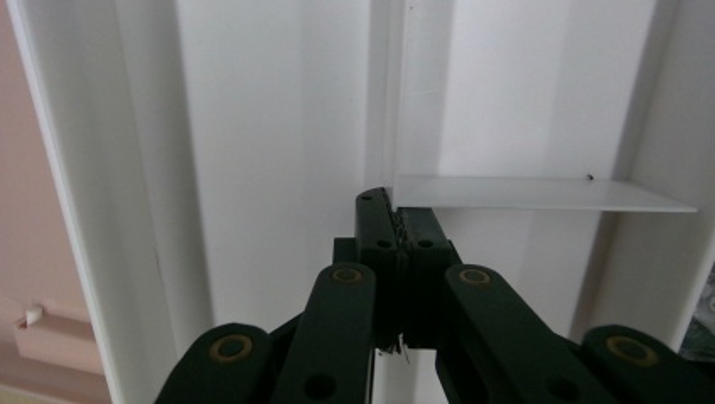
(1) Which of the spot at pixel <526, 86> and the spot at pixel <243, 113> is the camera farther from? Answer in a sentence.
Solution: Measured from the camera, the farther of the spot at pixel <526, 86> and the spot at pixel <243, 113> is the spot at pixel <243, 113>.
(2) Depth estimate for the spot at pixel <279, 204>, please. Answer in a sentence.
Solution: The spot at pixel <279, 204> sits 6.7 inches from the camera.
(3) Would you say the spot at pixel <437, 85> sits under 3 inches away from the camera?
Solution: no
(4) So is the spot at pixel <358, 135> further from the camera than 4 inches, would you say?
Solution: yes
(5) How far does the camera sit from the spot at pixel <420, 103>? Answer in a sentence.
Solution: In this image, the depth of the spot at pixel <420, 103> is roughly 5.6 inches.
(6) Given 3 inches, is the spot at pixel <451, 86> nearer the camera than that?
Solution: no
